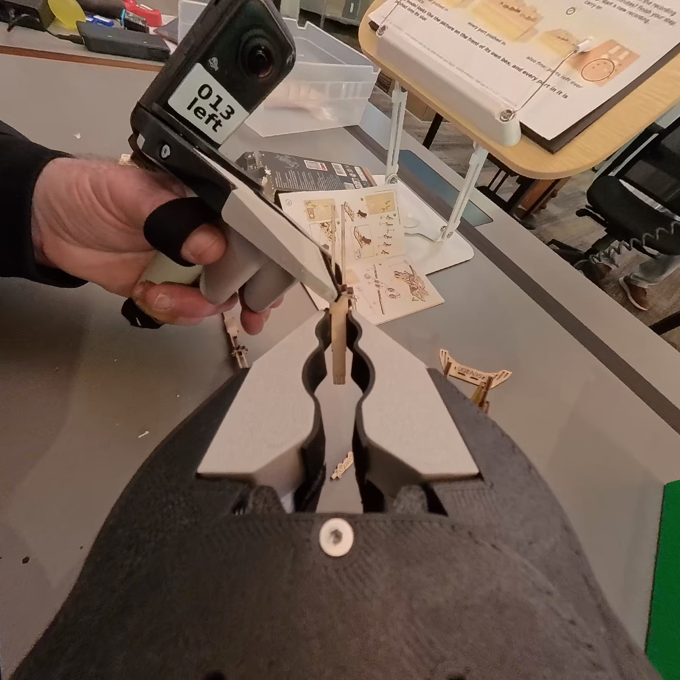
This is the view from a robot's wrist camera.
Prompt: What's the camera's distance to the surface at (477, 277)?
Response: Measured from the camera, the surface at (477, 277) is 0.418 m away.

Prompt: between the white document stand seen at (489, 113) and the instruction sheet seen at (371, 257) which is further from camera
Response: Between the white document stand seen at (489, 113) and the instruction sheet seen at (371, 257), the object deeper in the scene is the instruction sheet.

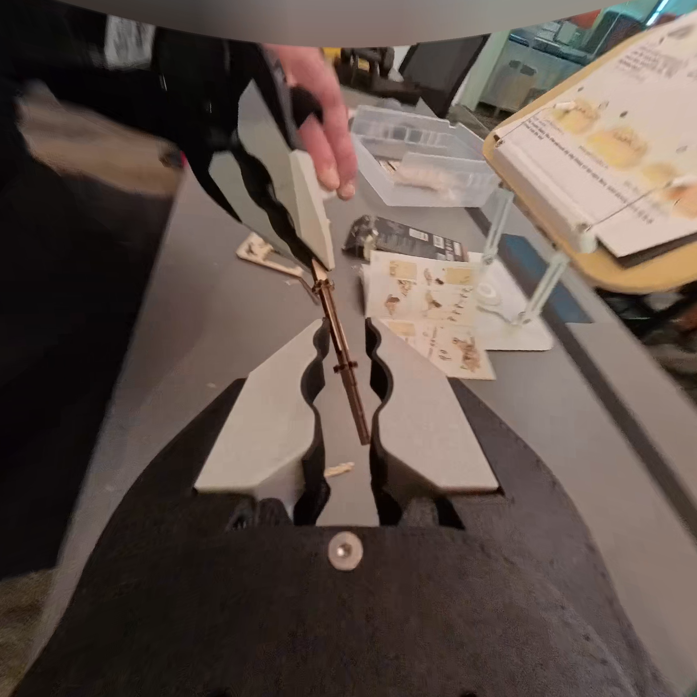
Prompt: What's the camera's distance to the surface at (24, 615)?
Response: Measured from the camera, the surface at (24, 615) is 0.581 m away.

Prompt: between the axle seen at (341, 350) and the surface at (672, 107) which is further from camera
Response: Between the axle seen at (341, 350) and the surface at (672, 107), the object deeper in the scene is the surface at (672, 107).

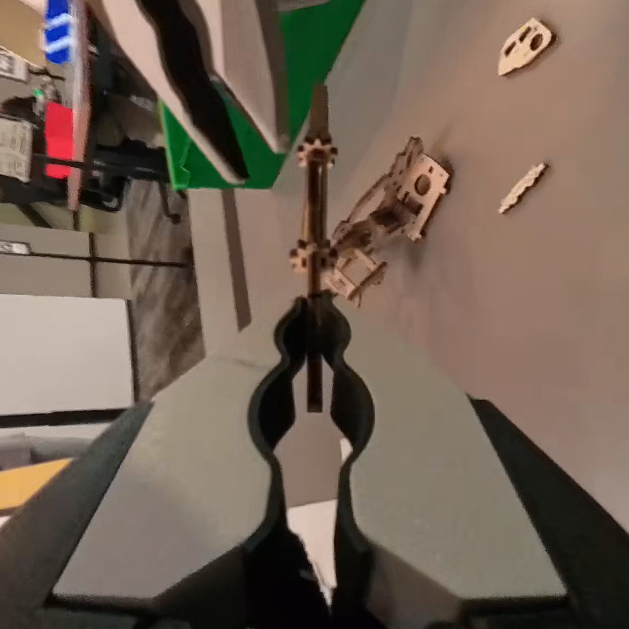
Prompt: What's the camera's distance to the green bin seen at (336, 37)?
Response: Measured from the camera, the green bin seen at (336, 37) is 0.442 m away.

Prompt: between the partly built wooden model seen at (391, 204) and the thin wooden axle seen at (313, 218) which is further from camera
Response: Between the partly built wooden model seen at (391, 204) and the thin wooden axle seen at (313, 218), the object deeper in the scene is the partly built wooden model.

